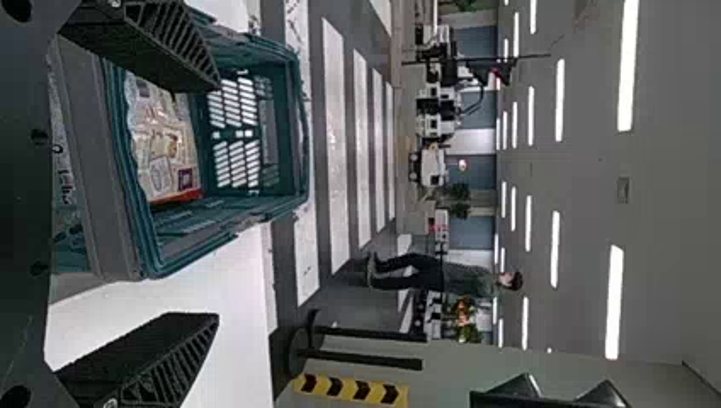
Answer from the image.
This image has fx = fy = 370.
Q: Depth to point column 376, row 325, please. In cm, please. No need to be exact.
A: 524 cm.
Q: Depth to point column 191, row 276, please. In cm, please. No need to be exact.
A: 52 cm.
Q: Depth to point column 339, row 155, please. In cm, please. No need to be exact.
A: 355 cm.
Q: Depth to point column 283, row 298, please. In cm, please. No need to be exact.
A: 244 cm.
